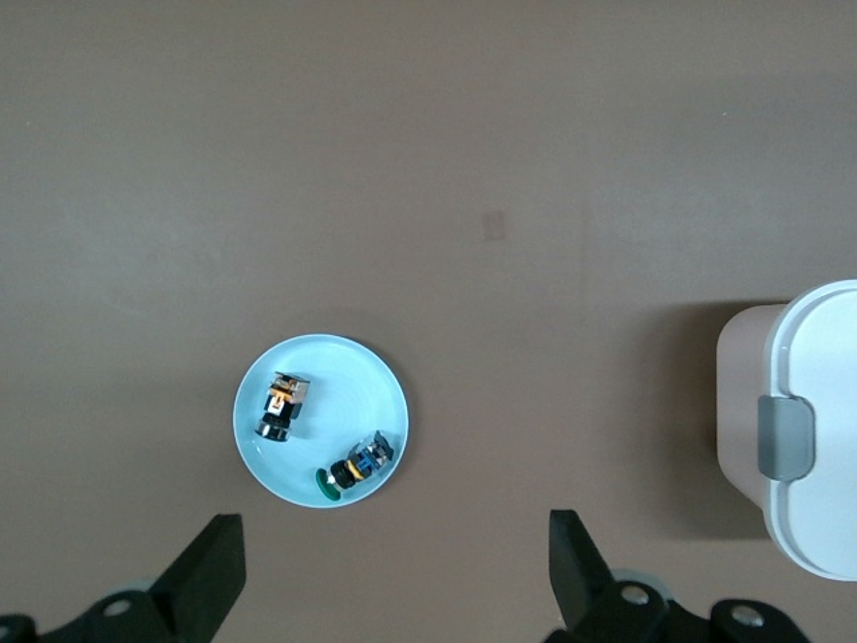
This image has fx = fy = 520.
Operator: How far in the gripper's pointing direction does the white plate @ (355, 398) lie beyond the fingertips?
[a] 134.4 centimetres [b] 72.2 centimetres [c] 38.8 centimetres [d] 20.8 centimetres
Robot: [c] 38.8 centimetres
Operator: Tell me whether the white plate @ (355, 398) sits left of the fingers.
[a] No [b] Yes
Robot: [b] Yes
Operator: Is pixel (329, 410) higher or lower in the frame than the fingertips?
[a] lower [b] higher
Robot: [b] higher
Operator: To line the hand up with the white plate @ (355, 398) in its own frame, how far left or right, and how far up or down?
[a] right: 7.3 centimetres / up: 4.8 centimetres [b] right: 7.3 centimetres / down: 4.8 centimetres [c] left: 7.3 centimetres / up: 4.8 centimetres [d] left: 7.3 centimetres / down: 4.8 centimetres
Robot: [d] left: 7.3 centimetres / down: 4.8 centimetres
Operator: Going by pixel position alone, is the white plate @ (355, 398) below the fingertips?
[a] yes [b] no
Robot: [b] no
